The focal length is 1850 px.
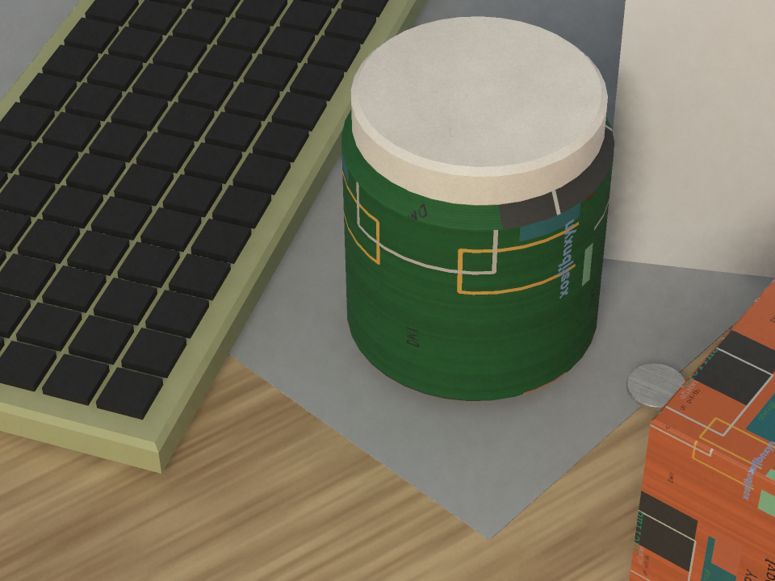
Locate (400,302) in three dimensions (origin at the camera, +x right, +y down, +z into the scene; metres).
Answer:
(0.004, 0.004, 0.581)

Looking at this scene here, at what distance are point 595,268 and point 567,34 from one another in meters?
0.19

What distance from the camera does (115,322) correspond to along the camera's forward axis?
2.013ft

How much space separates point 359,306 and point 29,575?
0.14 m

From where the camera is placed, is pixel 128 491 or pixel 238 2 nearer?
pixel 128 491

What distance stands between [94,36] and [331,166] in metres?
0.12

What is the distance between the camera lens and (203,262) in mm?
634

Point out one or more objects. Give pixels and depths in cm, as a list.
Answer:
- jar (475, 206): 55.0 cm

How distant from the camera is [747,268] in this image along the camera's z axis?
25.60 inches

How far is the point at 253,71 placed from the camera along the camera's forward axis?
0.71 m

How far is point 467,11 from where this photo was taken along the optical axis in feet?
2.52

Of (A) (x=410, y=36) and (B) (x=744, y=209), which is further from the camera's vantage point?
(B) (x=744, y=209)

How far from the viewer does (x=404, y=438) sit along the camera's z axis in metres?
0.60

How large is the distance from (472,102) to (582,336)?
9.3cm

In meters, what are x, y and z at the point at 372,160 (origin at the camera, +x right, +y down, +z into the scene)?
(-0.004, -0.039, 0.558)

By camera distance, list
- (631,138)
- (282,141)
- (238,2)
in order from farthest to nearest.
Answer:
(238,2)
(282,141)
(631,138)

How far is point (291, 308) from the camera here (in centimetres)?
64.2

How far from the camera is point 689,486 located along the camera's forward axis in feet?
1.68
